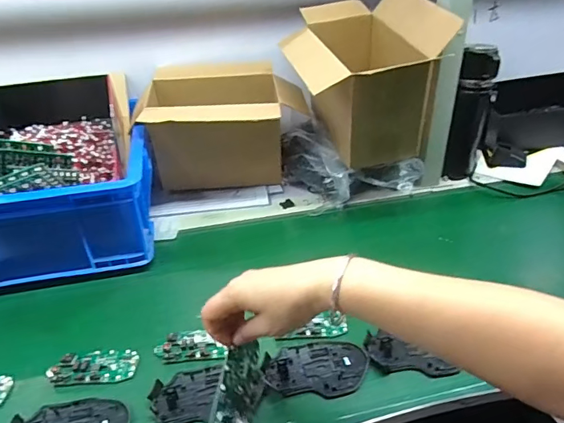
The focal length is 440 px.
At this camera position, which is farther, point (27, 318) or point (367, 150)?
point (367, 150)

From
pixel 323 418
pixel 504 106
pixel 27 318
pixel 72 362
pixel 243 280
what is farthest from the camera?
pixel 504 106

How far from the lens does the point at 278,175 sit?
0.838 metres

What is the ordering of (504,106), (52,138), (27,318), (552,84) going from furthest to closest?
(504,106) → (552,84) → (52,138) → (27,318)

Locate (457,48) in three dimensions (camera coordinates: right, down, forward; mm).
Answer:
(270, -250, 690)

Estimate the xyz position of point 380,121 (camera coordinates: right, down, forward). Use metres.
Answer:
(0.157, -0.144, 0.711)

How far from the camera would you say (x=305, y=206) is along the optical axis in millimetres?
774

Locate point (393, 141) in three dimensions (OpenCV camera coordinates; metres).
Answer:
(0.185, -0.117, 0.738)

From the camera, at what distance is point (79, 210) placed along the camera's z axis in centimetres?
58.9

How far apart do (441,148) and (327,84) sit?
0.893ft

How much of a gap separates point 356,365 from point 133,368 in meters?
0.252

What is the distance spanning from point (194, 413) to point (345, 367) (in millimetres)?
168

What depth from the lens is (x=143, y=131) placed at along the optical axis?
75.0 cm

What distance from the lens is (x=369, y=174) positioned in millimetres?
786

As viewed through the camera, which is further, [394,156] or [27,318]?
[394,156]

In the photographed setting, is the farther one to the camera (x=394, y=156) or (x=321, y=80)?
(x=394, y=156)

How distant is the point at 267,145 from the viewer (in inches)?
31.45

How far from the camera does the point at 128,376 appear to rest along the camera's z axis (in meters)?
0.485

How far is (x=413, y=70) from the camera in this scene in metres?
0.653

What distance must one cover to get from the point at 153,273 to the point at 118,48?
0.748 meters

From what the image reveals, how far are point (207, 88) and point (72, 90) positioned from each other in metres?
0.237

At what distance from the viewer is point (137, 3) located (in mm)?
1114

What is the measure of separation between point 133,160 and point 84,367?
0.284 metres
